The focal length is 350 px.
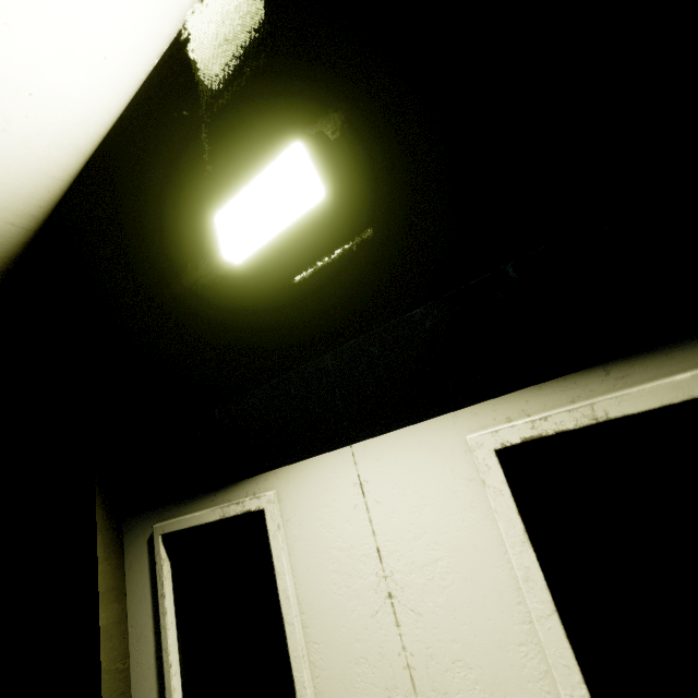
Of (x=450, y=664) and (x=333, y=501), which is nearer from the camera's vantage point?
(x=450, y=664)

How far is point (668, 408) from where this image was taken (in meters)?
0.74

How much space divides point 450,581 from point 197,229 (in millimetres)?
1629

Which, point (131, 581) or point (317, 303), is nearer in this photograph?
point (317, 303)

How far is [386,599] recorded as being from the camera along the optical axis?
1.00m

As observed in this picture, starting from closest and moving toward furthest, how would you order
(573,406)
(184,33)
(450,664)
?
(573,406)
(450,664)
(184,33)

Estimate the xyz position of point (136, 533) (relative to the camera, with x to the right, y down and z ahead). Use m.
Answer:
(-1.06, 0.92, 1.74)

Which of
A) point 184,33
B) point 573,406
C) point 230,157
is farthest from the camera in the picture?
point 230,157

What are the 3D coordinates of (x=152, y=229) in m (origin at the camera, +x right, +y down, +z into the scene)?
(-1.02, -0.62, 1.82)

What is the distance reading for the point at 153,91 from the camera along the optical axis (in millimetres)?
1238

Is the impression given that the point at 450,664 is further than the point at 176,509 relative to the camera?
No

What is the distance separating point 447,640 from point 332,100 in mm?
1673

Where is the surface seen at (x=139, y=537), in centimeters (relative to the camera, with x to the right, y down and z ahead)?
(-104, 93, 172)

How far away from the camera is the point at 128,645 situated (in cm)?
165

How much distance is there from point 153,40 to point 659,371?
168cm

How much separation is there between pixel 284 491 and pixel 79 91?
1544 millimetres

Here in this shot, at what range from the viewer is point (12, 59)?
41.8 inches

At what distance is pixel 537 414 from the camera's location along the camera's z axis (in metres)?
0.85

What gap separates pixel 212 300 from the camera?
1447 mm

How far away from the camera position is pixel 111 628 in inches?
64.1

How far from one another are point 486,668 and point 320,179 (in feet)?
4.37

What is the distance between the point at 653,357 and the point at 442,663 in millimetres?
905

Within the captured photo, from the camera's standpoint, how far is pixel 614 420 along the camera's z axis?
2.58ft
